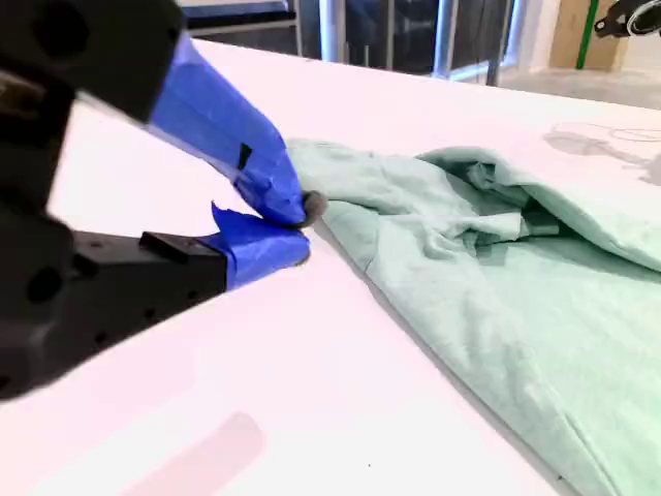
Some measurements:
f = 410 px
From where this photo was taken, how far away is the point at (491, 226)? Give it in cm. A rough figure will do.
23 cm

